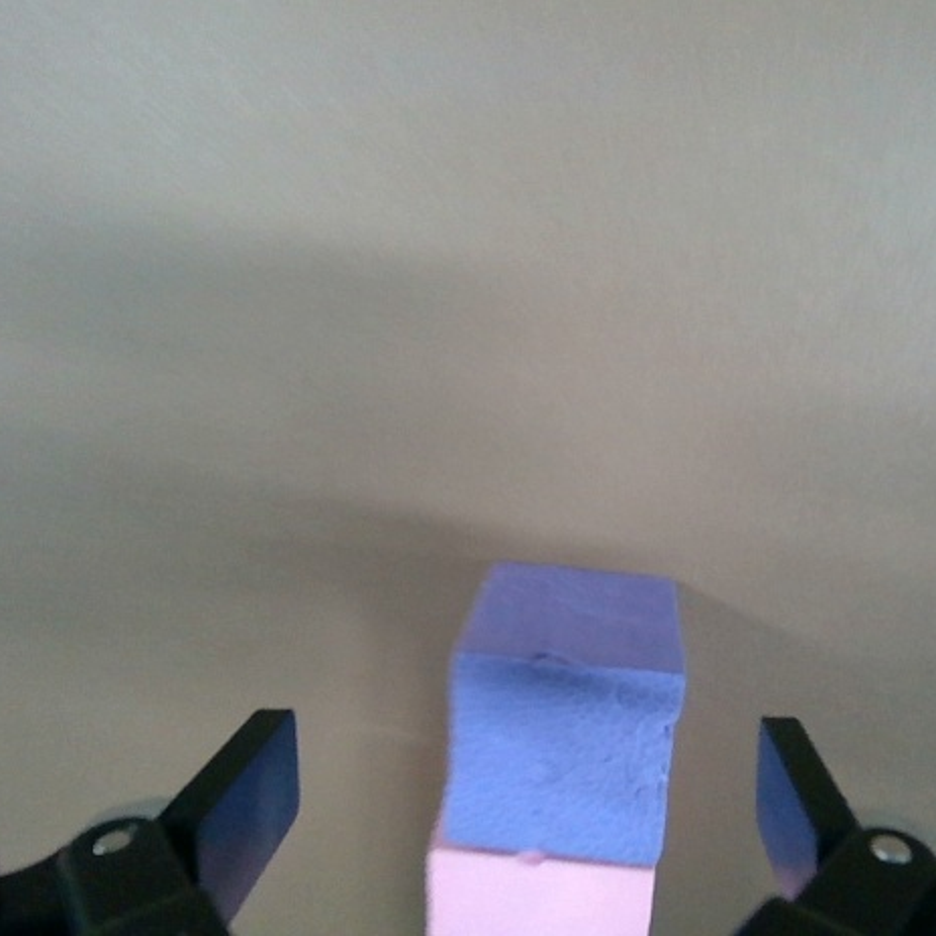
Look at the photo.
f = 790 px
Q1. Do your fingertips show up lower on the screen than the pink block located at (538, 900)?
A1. No.

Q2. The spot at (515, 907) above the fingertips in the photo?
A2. No.

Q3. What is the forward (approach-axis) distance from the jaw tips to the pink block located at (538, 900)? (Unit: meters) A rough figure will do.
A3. Estimated 0.03 meters.

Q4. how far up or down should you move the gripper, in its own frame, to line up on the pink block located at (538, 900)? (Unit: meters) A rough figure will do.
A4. Move 0.05 meters down.

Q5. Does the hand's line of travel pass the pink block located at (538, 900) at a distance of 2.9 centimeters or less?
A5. No

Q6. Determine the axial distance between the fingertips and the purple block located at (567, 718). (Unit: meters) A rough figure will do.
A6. 0.02 meters along the approach axis.

